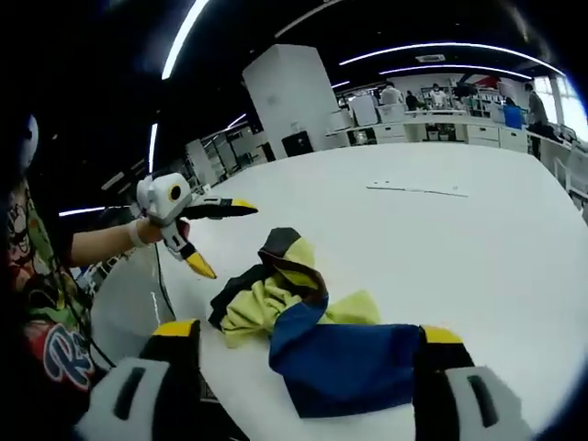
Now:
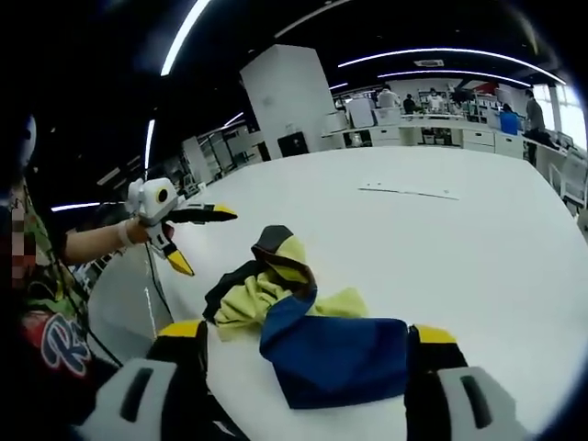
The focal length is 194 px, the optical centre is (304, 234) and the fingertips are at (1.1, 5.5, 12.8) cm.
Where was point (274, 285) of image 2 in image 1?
[282, 290]
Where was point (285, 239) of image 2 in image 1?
[293, 242]
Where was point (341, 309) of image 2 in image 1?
[353, 314]
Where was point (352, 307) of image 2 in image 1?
[364, 311]
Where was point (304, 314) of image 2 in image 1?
[315, 322]
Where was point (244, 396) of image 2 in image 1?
[252, 405]
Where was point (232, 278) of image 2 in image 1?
[239, 283]
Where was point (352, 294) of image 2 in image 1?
[364, 297]
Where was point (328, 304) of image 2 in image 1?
[339, 309]
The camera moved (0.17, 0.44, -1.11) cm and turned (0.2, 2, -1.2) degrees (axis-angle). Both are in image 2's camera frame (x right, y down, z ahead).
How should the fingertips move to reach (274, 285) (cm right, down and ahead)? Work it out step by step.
Match in image 1: (282, 290)
Lens distortion: small
Corrected for the turn = (282, 290) rotated by (-0.2, -2, 1.2) degrees = (274, 290)
Parallax in y = 290 - 285 = 5 px, too small to triangulate
Estimated depth ~ 25.4 cm
Right of the camera ~ -4.1 cm
Down from the camera ~ 6.8 cm
From the fingertips = (right, down, depth) - fingertips = (-4.1, 6.8, 25.4) - (1.1, 5.5, 12.8) = (-5.2, 1.3, 12.6) cm
Is that point where the fingertips would close? no
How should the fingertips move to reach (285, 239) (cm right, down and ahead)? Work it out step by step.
Match in image 1: (293, 242)
Lens distortion: small
Corrected for the turn = (293, 242) rotated by (-0.2, -2, 1.2) degrees = (286, 242)
Parallax in y = 242 - 239 = 3 px, too small to triangulate
Estimated depth ~ 29.7 cm
Right of the camera = (x - centre x) * depth / focal length = (285 - 304) * 29.7 / 194 = -2.9 cm
Down from the camera = (y - centre y) * depth / focal length = (239 - 234) * 29.7 / 194 = 0.8 cm
From the fingertips = (right, down, depth) - fingertips = (-2.9, 0.8, 29.7) - (1.1, 5.5, 12.8) = (-4.0, -4.7, 16.9) cm
Is that point where the fingertips would close? no
